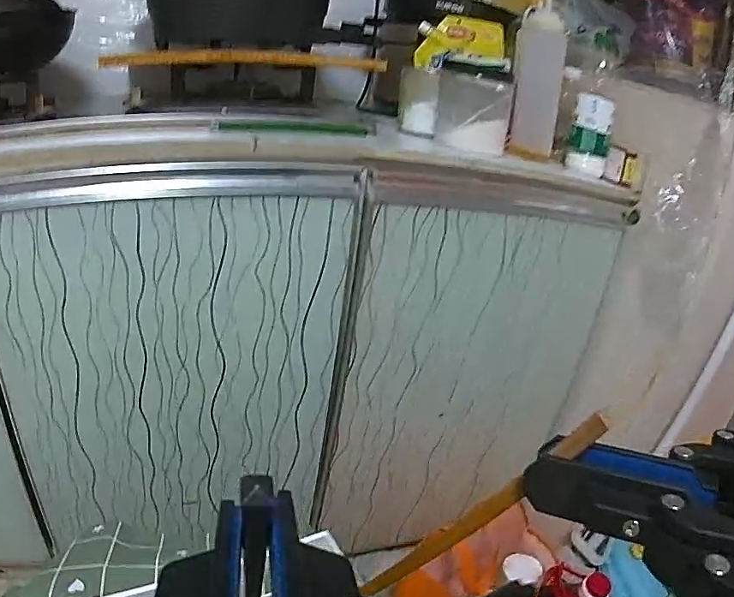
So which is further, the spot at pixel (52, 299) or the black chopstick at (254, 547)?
The spot at pixel (52, 299) is the more distant one.
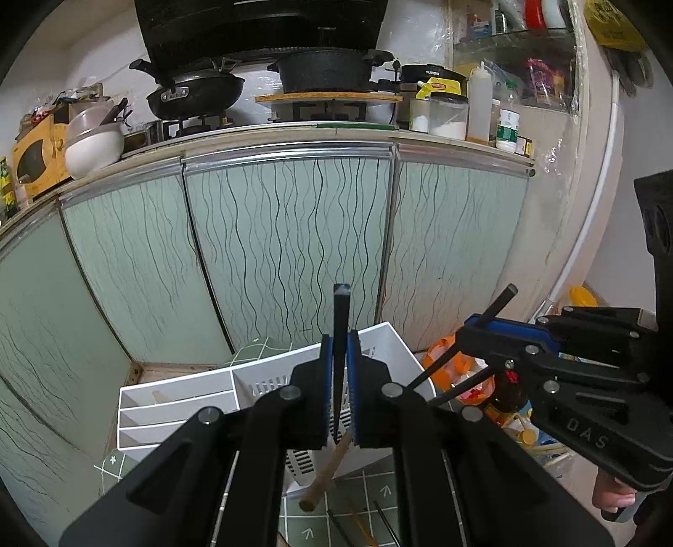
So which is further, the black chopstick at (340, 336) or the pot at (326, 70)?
The pot is the more distant one.
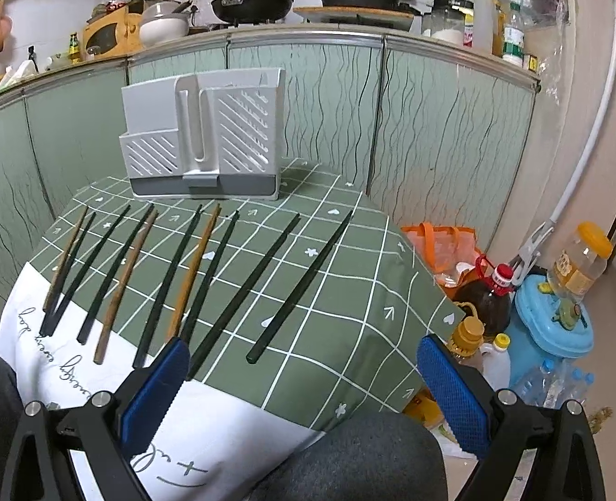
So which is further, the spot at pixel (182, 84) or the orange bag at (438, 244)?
The orange bag at (438, 244) is the more distant one.
